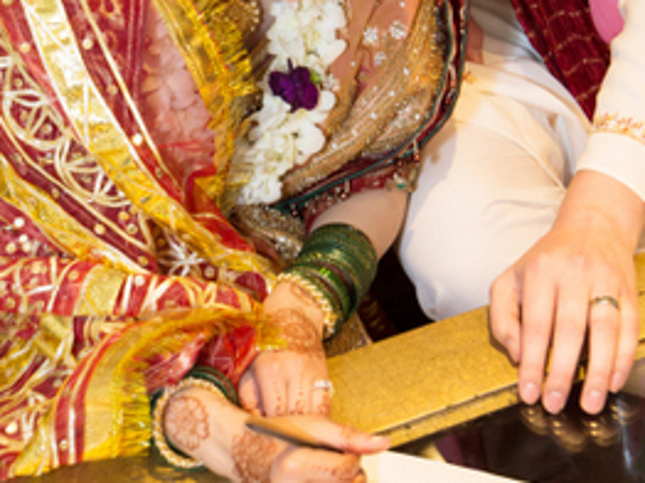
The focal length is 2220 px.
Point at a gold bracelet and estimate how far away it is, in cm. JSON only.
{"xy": [161, 422], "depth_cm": 136.9}
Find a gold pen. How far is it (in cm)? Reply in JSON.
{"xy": [289, 434], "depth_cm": 132.9}
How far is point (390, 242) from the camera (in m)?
1.668
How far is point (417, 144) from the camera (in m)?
1.673
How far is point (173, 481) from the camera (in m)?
1.351
